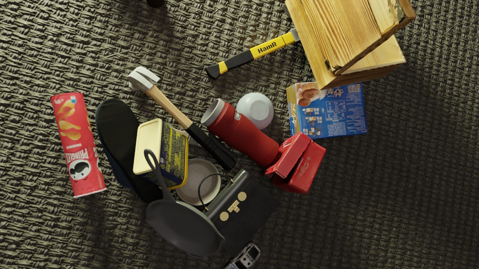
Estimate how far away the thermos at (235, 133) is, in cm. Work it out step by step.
Edge pixels: (207, 108), (276, 162)
Physical span across the line of sight ≈ 22.1 cm
Span in the image = √((276 - 207)² + (162 - 108)²) = 88 px
Focal length ≈ 340 px
Depth = focal length × physical span / span in the image = 340 × 22.1 / 88 = 85.4 cm
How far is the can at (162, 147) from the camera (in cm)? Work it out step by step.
Edge pixels: (157, 118), (158, 185)
Physical span across the line of sight ≈ 15.4 cm
Span in the image = √((158 - 157)² + (185 - 118)²) = 67 px
Depth = focal length × physical span / span in the image = 340 × 15.4 / 67 = 78.1 cm
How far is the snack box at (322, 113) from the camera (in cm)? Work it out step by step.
Edge pixels: (288, 110), (364, 110)
Physical span across the line of sight ≈ 21.3 cm
Span in the image = 364 - 288 = 76 px
Depth = focal length × physical span / span in the image = 340 × 21.3 / 76 = 95.3 cm
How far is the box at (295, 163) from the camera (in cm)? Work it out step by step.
Edge pixels: (311, 139), (282, 189)
Physical span across the line of sight ≈ 14.6 cm
Span in the image = √((311 - 282)² + (189 - 139)²) = 58 px
Depth = focal length × physical span / span in the image = 340 × 14.6 / 58 = 85.6 cm
